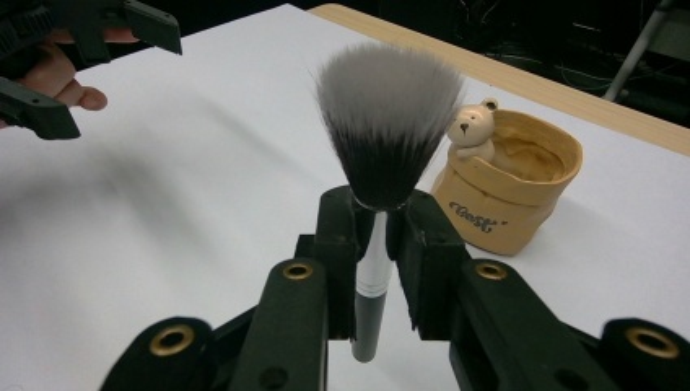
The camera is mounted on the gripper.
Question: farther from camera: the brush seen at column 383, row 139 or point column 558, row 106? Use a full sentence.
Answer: Ranking the brush seen at column 383, row 139 and point column 558, row 106 by depth, the farther comes out as point column 558, row 106.

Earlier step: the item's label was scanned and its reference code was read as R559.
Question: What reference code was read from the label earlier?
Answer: The reference code read from the label was R559.

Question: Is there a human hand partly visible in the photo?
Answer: Yes, at the upper left.

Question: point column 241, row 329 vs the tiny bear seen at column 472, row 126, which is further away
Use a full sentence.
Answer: Measured from the camera, the farther of point column 241, row 329 and the tiny bear seen at column 472, row 126 is the tiny bear seen at column 472, row 126.

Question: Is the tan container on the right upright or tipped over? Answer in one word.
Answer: Upright

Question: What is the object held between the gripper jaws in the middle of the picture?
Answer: A makeup brush.

